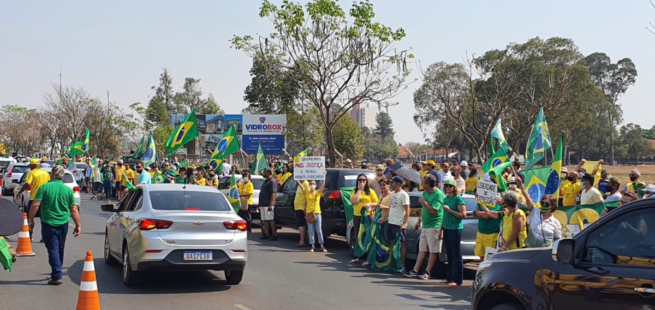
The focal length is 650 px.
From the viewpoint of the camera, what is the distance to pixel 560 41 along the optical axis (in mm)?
54125

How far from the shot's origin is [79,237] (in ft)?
51.1

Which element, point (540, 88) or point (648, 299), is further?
point (540, 88)

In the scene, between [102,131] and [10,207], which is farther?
[102,131]

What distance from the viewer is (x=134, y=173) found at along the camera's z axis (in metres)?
24.6

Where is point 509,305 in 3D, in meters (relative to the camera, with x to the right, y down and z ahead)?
(1.53, 1.26, 5.50)

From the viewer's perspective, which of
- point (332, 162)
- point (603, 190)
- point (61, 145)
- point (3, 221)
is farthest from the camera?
point (61, 145)

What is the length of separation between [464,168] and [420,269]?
6.06 metres

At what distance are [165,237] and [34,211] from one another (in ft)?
12.7

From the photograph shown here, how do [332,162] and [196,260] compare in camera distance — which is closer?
[196,260]

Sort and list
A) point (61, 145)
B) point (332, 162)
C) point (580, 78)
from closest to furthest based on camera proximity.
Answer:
point (332, 162) → point (580, 78) → point (61, 145)

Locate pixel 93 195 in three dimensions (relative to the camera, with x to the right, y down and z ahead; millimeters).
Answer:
(-11512, 1970, 32156)

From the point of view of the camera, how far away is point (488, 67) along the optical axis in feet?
179

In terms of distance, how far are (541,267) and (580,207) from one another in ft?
21.8

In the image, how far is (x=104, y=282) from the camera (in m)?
9.62

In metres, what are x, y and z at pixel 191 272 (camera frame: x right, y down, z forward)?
(-2.25, 1.94, 10.84)

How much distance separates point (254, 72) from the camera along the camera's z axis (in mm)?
58938

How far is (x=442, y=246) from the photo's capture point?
440 inches

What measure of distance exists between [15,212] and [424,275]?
636cm

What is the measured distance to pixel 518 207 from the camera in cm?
997

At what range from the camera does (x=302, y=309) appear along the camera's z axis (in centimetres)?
823

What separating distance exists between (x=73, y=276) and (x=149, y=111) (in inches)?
2501

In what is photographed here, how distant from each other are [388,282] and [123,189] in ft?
54.4
